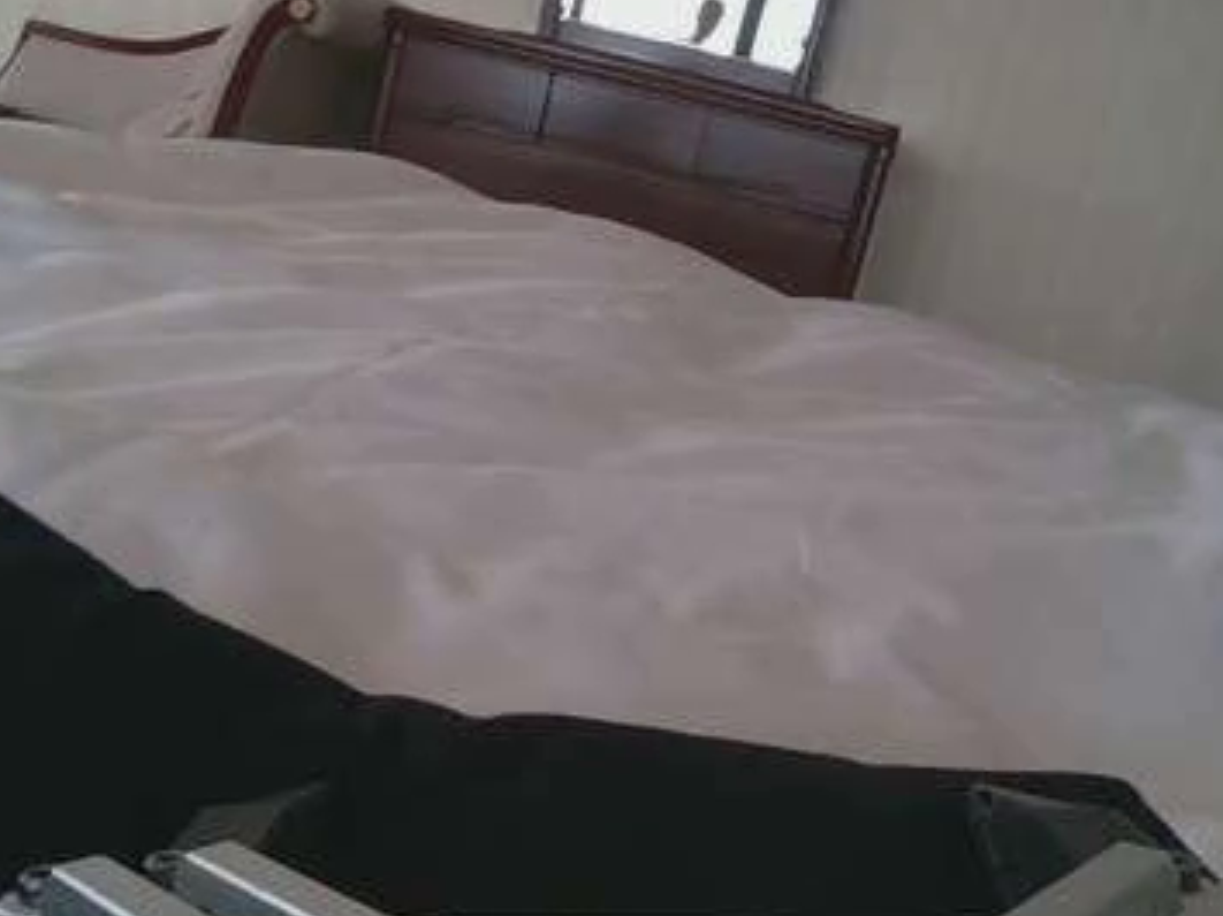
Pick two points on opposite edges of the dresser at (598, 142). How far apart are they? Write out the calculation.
Actual size: about 111.2 cm
Opposite edges: (385, 83), (871, 218)
Apparent size = sqrt((871 - 385)^2 + (218 - 83)^2) = 504 px
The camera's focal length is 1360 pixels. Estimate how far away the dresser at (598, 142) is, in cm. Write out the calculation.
Distance from the camera = focal length * actual size / apparent size = 1360 * 111.2 / 504 = 300.1 cm
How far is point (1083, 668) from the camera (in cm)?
42.4
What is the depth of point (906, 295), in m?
3.349
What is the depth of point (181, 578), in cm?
30.0
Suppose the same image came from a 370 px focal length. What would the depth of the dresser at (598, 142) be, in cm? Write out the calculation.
Distance from the camera = focal length * actual size / apparent size = 370 * 111.2 / 504 = 81.6 cm
